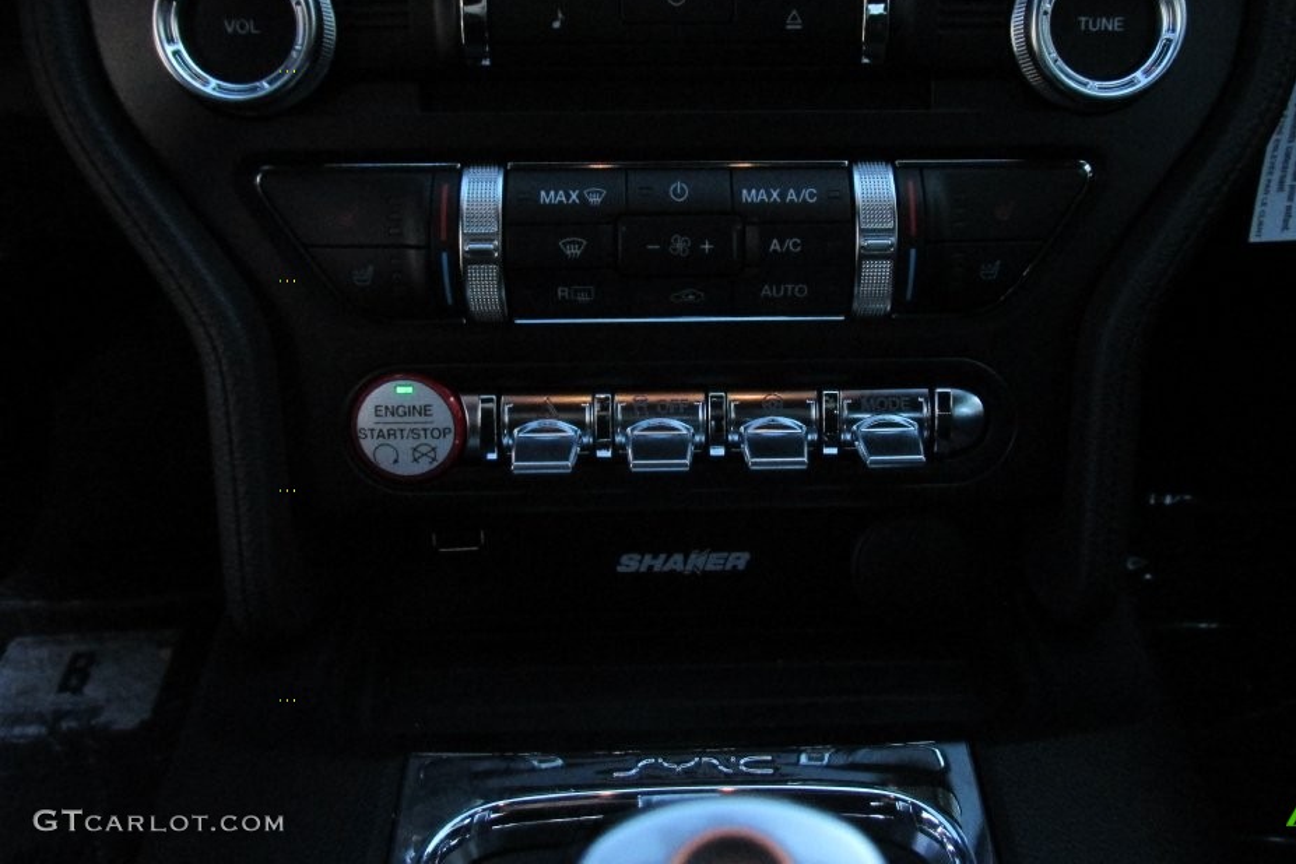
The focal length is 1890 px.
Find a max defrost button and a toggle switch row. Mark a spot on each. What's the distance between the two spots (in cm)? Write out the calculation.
Max defrost button: at (564, 196), depth ≈ 48.9 cm
Toggle switch row: at (657, 428), depth ≈ 50.2 cm
Offset in the image plane ≈ 6.5 cm
Depth offset = 50.2 − 48.9 = 1.3 cm
Distance = √(offset in the image plane² + depth offset²) = √(6.5² + 1.3²) = 6.6 cm
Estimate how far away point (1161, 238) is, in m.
0.503
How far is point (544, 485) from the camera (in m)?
0.512
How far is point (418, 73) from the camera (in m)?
0.486
